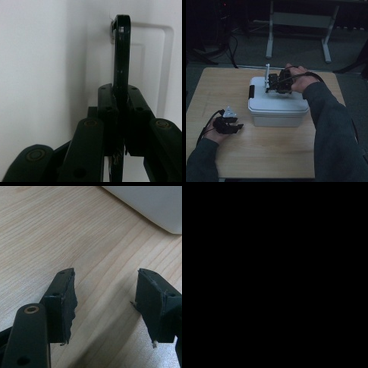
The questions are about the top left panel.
Q1. Please report the distance between the lens and the lid at column 34, row 57.
A1. 18.6 centimetres.

Q2. Let me check the distance from the lid at column 34, row 57 to the surface at column 54, row 155.
A2. 14.6 centimetres.

Q3. The surface at column 117, row 70 is how far from the camera?
A3. 8.7 centimetres.

Q4. I need to know: is the surface at column 1, row 13 nearer the camera than the surface at column 27, row 142 is? True or false?
A4. True.

Q5. What's the spatial distance between the surface at column 12, row 117 and the surface at column 117, row 70?
A5. 16.0 centimetres.

Q6. The surface at column 161, row 125 — depth?
A6. 7.1 centimetres.

